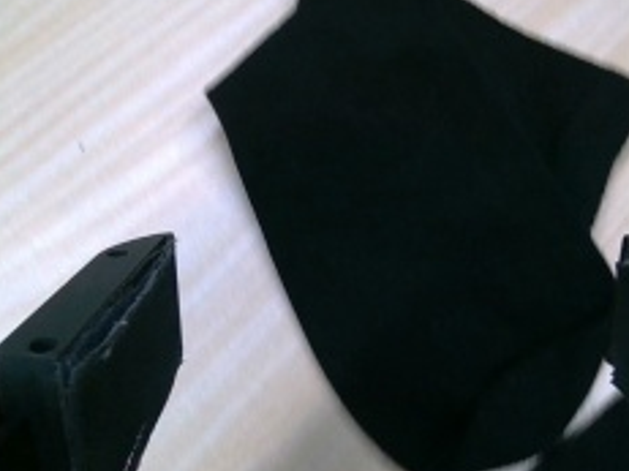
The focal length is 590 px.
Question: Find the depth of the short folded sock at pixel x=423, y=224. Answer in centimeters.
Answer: 17.3 cm

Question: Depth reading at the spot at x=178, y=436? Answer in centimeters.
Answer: 15.4 cm

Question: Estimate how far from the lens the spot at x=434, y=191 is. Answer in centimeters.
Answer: 17.7 cm

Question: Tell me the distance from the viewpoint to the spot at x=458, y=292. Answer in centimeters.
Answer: 16.6 cm

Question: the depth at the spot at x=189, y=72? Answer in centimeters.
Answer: 19.6 cm

